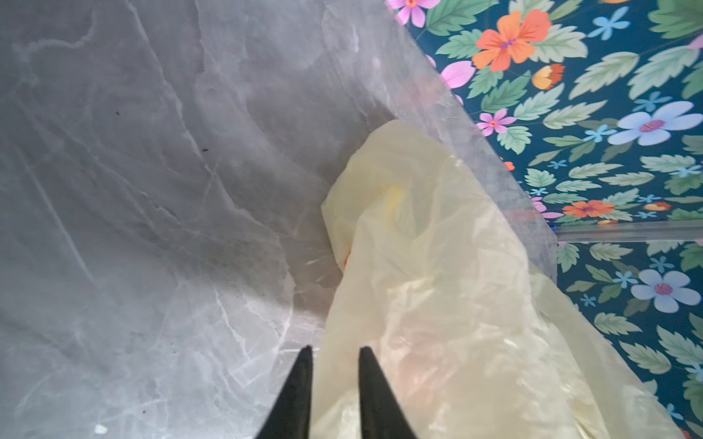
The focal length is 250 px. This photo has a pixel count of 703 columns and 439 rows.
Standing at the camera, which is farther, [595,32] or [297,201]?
[595,32]

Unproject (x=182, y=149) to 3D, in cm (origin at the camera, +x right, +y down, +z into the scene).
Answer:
(-9.5, -4.2, 15.1)

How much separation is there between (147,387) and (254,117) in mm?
168

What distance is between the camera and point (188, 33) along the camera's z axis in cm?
15.8

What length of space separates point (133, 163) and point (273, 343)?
0.450 feet

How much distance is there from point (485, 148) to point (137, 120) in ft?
1.521

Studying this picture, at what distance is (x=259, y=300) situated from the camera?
173 millimetres

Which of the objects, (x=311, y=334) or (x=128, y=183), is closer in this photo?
(x=128, y=183)

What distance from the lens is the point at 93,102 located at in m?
0.128

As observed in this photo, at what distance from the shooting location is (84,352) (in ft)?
0.393

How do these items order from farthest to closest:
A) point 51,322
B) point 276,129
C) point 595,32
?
point 595,32 > point 276,129 > point 51,322

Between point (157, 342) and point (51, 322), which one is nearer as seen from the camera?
point (51, 322)

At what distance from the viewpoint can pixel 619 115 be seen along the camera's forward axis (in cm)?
37.1

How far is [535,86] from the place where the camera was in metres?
0.362

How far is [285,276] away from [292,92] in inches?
5.47

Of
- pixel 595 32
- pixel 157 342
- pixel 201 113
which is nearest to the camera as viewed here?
pixel 157 342

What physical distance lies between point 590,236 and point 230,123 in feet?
2.909

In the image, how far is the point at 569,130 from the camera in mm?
413

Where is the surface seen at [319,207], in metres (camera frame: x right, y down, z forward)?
(-0.016, -0.012, 0.208)

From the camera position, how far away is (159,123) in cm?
14.5

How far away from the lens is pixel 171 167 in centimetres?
14.7

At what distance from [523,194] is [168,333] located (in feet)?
2.073

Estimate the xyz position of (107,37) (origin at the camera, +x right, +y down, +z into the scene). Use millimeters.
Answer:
(-125, -95, 134)
